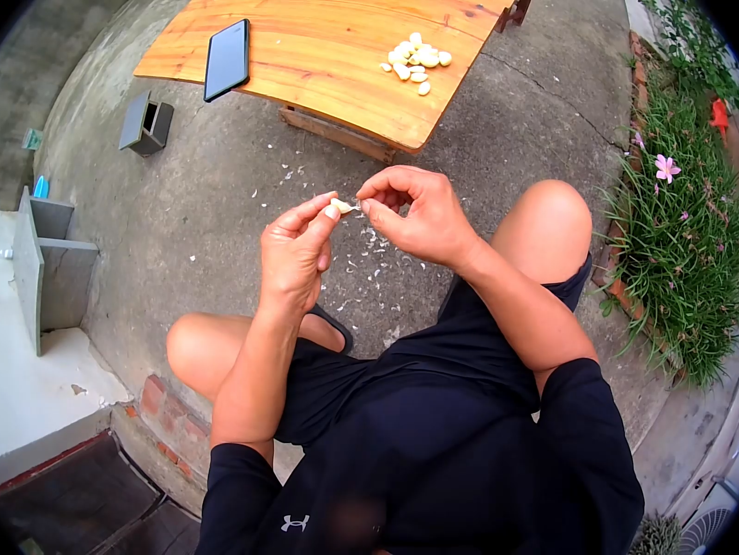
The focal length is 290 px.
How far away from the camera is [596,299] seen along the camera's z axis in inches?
28.33

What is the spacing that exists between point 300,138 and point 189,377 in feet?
2.49

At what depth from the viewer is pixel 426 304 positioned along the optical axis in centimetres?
79.1

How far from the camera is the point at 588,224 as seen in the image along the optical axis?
304 mm

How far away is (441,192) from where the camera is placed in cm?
26.4

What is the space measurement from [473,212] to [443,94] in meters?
0.54

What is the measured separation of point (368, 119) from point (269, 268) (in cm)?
19.5

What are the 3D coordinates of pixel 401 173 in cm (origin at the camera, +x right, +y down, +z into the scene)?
(3.2, -10.3, 26.7)

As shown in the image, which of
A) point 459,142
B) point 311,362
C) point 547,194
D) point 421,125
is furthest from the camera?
point 459,142

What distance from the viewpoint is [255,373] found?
12.12 inches

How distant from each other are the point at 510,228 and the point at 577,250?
105 millimetres

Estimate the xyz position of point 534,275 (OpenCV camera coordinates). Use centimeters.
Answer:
(21.9, -0.4, 33.2)

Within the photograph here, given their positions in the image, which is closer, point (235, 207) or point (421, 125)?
point (421, 125)

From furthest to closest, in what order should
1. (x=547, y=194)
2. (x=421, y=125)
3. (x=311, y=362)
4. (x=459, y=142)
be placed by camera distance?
(x=459, y=142) > (x=311, y=362) > (x=547, y=194) > (x=421, y=125)

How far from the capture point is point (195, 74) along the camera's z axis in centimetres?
29.9

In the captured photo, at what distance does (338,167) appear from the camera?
0.80 meters

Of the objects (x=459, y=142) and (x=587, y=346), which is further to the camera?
(x=459, y=142)

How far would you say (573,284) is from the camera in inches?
12.54

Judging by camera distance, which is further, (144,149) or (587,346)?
(144,149)

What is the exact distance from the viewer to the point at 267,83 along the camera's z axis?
29.0 cm

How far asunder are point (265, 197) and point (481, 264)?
747 millimetres

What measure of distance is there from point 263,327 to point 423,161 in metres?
0.69

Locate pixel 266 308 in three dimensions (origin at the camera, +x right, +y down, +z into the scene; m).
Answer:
(-0.112, 0.034, 0.295)
